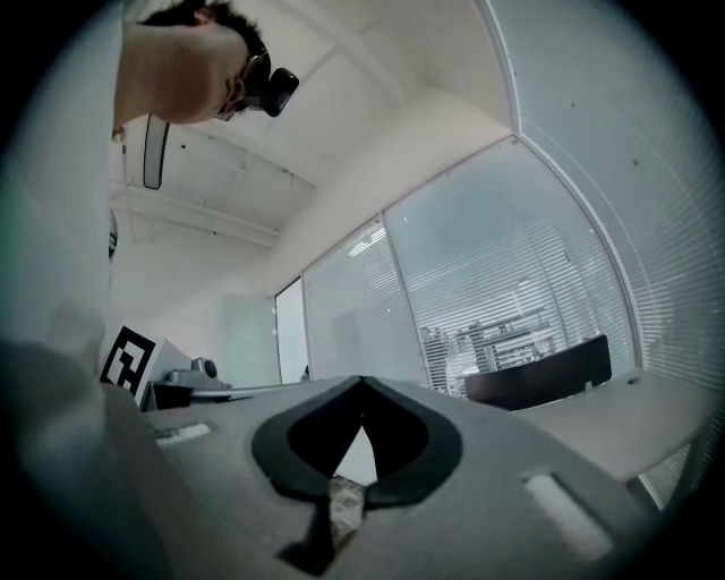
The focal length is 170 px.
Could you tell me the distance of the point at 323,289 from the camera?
1.750 metres

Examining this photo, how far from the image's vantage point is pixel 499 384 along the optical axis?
2.190 ft

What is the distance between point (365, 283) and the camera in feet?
4.592

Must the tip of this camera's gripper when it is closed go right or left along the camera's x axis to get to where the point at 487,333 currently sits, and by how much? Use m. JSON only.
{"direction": "right", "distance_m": 0.670}

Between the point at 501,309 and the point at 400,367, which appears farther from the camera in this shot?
the point at 400,367

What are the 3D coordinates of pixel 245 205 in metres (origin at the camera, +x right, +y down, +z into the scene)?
(-1.870, -1.318, 2.224)

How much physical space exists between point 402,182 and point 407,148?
16.73 inches

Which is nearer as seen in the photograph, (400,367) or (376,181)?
(400,367)

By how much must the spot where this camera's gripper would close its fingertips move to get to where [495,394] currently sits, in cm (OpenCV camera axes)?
(67.9, 48.7, 55.8)

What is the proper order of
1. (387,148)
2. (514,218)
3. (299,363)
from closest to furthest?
(514,218) → (387,148) → (299,363)

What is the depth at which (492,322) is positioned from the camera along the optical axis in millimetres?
781

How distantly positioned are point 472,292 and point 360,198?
1348mm

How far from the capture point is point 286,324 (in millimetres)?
2274

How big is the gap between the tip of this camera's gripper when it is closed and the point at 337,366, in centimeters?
151.3

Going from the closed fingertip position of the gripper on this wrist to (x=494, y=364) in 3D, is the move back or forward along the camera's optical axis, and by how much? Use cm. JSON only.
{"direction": "forward", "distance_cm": 62.5}

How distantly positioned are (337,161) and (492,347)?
269.0 cm

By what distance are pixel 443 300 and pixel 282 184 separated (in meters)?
2.603

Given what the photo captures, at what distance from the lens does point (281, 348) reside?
2.282 m

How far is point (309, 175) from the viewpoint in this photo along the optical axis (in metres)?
2.149

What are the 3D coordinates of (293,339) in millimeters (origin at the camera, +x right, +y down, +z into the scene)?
(-909, 651, 2085)

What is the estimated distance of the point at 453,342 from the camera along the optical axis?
0.897 m

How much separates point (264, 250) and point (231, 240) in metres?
0.628

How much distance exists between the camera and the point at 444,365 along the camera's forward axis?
35.63 inches

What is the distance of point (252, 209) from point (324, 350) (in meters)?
2.472

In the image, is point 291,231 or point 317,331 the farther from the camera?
point 291,231

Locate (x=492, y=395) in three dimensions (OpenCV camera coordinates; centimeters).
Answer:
(65.9, 55.0, 67.4)

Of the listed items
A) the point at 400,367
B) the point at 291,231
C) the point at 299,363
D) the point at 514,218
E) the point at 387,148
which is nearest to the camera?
the point at 514,218
